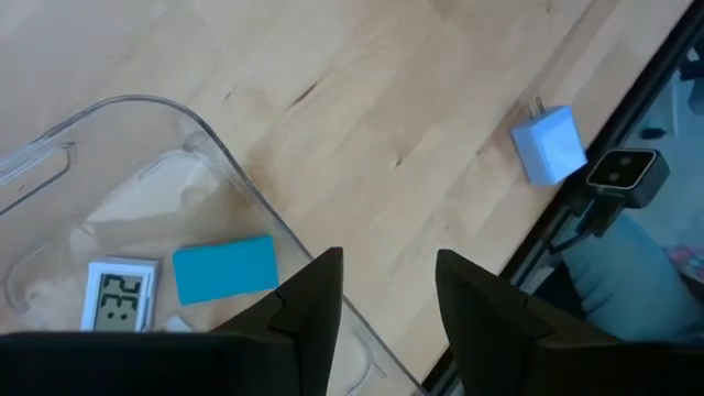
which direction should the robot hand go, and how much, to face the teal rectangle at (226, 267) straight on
Left: 9.5 cm, then down: 6.4 cm
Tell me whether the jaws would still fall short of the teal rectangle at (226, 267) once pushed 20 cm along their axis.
Nope
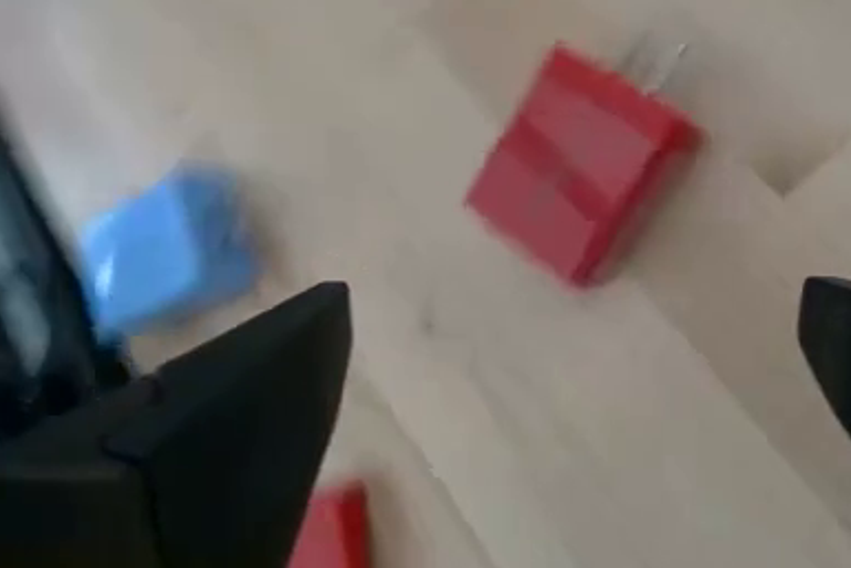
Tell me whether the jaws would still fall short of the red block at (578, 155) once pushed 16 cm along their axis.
Nope
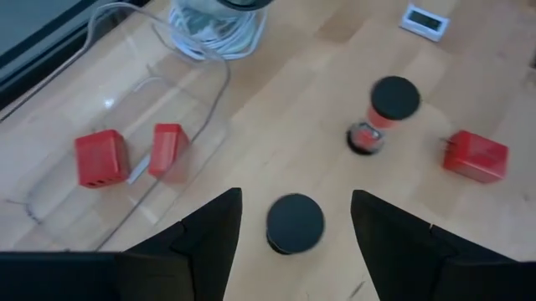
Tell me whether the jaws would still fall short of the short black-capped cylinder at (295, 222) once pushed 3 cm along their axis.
Yep
